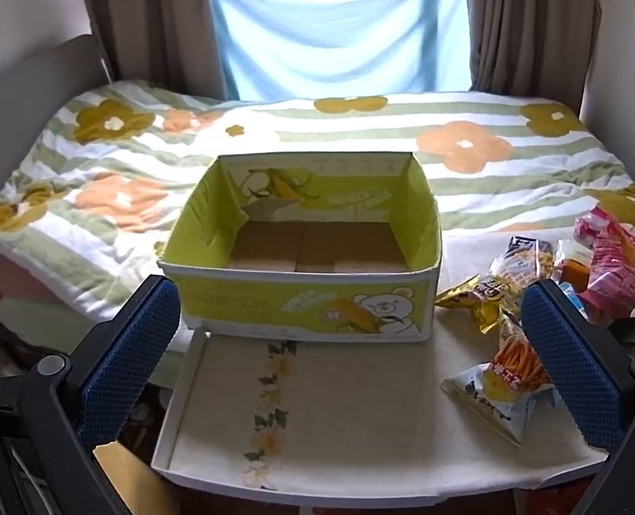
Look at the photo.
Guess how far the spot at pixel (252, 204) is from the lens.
67.1cm
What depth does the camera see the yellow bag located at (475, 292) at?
48.5cm
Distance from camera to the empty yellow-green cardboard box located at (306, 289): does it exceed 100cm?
no
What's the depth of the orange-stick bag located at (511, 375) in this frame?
37.0cm
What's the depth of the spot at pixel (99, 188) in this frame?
104.8cm
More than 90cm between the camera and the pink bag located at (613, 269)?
no
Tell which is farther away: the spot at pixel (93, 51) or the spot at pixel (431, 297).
the spot at pixel (93, 51)
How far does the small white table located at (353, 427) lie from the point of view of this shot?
42.5cm
